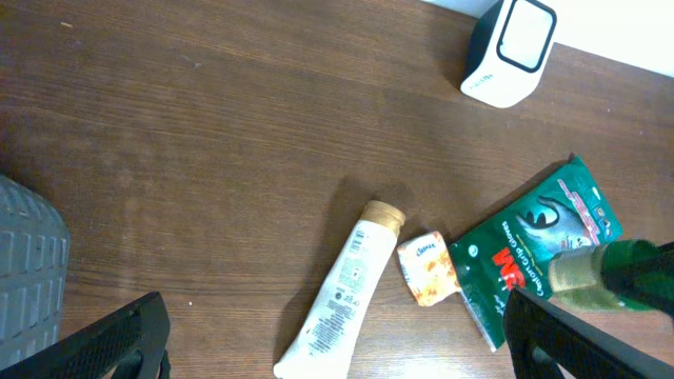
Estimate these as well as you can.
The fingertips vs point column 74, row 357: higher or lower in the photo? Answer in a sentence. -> In the photo, the fingertips appear higher than point column 74, row 357.
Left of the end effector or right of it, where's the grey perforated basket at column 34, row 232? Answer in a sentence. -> The side of the gripper that the grey perforated basket at column 34, row 232 is on is the left.
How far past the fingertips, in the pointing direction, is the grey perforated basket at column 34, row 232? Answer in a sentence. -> To be level with the grey perforated basket at column 34, row 232, the gripper must still advance 11.5cm.
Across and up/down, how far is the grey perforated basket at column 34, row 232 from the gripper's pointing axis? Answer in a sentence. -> In the gripper frame, pointing the fingers straight at the grey perforated basket at column 34, row 232 calls for a shift of 19.8cm to the left and 5.0cm down.
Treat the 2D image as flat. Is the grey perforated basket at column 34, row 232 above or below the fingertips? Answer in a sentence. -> The grey perforated basket at column 34, row 232 appears above the fingertips in the 2D image.
